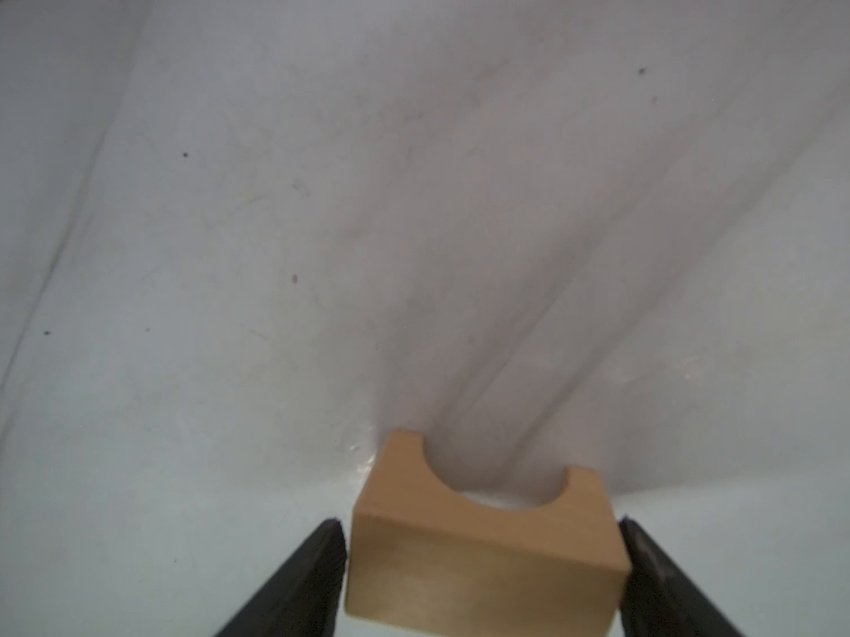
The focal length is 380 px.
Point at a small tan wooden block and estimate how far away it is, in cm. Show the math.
Position in the image: (507, 579)
Edges: (353, 517), (626, 576)
Apparent size = √((626 − 353)² + (576 − 517)²) = 279 px
True size ≈ 5.8 cm
Distance from the camera = focal length × true size ÷ apparent size = 380 × 5.8 ÷ 279 = 7.9 cm
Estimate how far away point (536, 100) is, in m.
0.08
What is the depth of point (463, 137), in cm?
8.4
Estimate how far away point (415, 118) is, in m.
0.08
